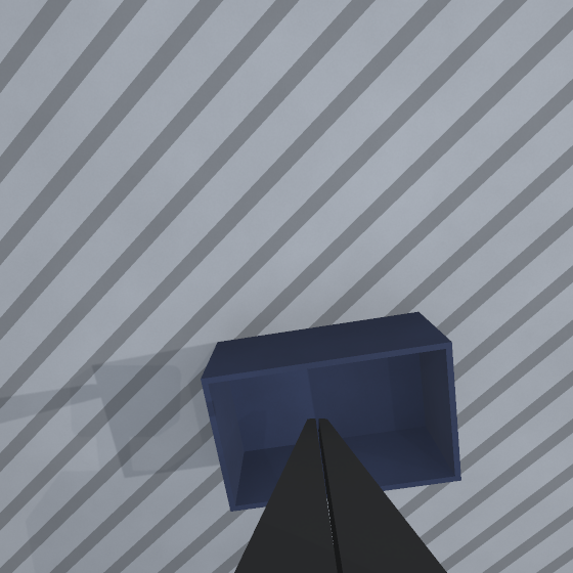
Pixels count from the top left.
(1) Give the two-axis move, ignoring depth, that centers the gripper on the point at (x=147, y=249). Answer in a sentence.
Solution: Shift it 7.3 centimeters left and 4.9 centimeters up.
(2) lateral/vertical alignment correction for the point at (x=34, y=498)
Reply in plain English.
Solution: 14.5 centimeters left and 8.5 centimeters down in the gripper's own frame.
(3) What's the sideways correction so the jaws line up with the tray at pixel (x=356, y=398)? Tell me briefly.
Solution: Probably 2.5 centimeters right.
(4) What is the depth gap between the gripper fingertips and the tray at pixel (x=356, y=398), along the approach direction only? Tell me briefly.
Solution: Estimated 6.1 centimeters.
